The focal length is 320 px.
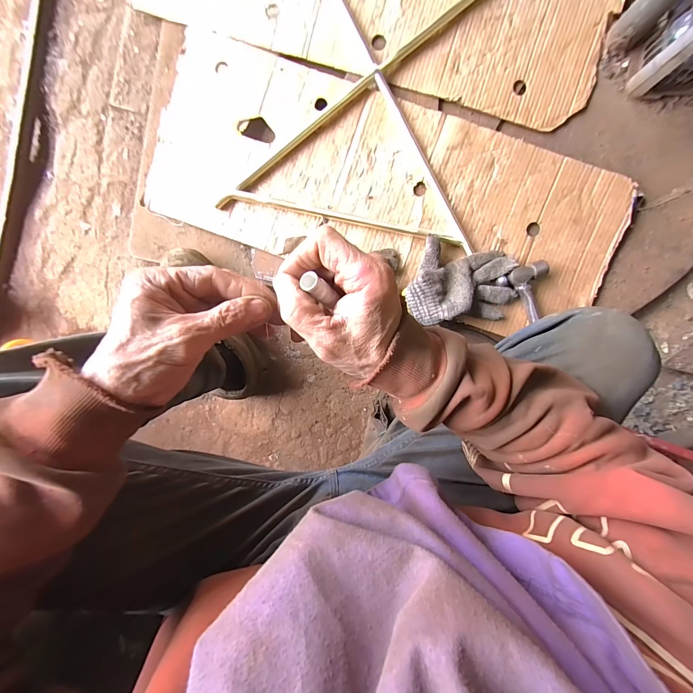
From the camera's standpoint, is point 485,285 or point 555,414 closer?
point 555,414

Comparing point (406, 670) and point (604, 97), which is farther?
point (604, 97)

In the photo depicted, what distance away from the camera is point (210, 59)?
1.766 ft

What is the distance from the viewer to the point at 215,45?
1.756 ft

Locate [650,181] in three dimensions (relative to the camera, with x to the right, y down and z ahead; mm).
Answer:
(509, -277, 534)

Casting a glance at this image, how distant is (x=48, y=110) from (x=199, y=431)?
667 millimetres

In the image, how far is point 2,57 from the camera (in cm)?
59.8

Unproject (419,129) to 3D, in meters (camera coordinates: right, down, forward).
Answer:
(0.123, -0.365, 0.535)

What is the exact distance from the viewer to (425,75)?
52.6 centimetres

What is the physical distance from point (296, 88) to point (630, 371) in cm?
62.6

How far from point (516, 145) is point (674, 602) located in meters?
0.597

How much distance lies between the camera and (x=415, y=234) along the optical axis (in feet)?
1.809

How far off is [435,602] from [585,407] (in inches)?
7.95

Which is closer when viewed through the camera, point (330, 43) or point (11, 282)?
point (330, 43)

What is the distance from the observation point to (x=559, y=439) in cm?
24.5

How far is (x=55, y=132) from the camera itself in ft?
1.982

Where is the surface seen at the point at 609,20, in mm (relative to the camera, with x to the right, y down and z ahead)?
(406, -503, 491)

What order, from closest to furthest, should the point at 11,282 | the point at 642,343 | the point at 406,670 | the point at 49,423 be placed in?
the point at 406,670 < the point at 49,423 < the point at 642,343 < the point at 11,282

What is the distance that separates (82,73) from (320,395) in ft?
2.419

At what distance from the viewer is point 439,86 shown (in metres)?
0.527

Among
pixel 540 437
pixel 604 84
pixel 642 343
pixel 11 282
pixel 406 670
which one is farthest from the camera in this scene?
pixel 11 282

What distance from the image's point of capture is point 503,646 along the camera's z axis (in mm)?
125

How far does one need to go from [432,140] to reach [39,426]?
617 millimetres
